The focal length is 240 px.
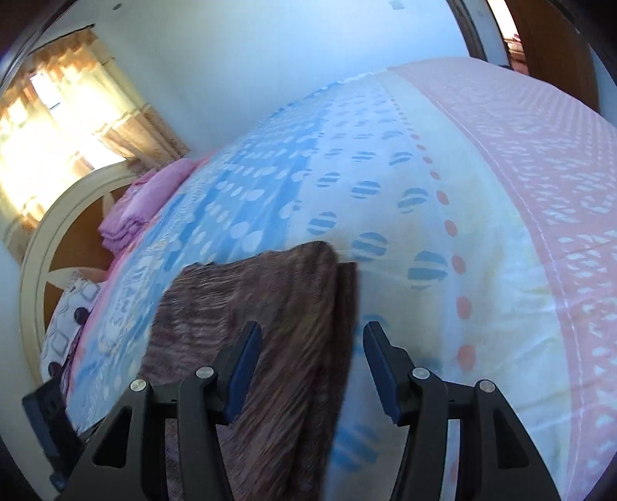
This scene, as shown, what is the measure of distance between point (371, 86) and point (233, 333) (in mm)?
729

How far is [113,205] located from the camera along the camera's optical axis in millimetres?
1032

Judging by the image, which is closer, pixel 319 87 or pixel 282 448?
pixel 282 448

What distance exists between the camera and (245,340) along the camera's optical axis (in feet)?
0.32

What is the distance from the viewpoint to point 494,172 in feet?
0.52

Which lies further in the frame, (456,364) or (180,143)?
(180,143)

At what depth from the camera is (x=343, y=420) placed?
114 mm

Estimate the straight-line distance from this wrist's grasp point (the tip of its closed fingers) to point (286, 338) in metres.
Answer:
0.02

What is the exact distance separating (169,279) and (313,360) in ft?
1.15

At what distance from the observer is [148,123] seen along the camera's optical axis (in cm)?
121.6

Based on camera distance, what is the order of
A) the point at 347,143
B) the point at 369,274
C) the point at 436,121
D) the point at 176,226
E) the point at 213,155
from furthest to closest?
the point at 213,155
the point at 176,226
the point at 347,143
the point at 436,121
the point at 369,274

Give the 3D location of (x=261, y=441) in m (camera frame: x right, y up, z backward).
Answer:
(-0.029, -0.102, -0.107)

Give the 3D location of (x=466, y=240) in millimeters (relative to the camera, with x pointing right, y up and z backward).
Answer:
(109, 18, -141)

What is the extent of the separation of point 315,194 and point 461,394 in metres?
0.24

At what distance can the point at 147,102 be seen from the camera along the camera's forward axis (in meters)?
1.22

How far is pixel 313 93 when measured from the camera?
96.2 centimetres

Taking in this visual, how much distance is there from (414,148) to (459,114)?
0.13 metres

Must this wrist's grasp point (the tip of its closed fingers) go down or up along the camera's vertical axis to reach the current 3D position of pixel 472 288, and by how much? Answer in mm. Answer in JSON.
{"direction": "up", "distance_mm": 22}

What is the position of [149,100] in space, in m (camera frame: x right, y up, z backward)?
(-1.326, 1.358, -1.239)

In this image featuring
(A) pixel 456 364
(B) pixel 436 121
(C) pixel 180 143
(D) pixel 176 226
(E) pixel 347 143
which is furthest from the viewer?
(C) pixel 180 143

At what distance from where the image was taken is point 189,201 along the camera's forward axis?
0.62 metres

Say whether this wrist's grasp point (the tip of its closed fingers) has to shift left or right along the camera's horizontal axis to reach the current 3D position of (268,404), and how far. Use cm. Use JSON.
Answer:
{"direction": "left", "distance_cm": 2.7}

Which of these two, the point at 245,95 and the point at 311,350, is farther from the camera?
the point at 245,95

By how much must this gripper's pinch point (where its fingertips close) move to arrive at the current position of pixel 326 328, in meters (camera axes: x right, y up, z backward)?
(0.008, -0.002, -0.011)

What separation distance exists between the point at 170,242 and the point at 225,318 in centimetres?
40.1

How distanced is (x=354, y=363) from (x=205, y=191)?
1.979 feet

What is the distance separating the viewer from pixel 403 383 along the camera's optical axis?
0.228ft
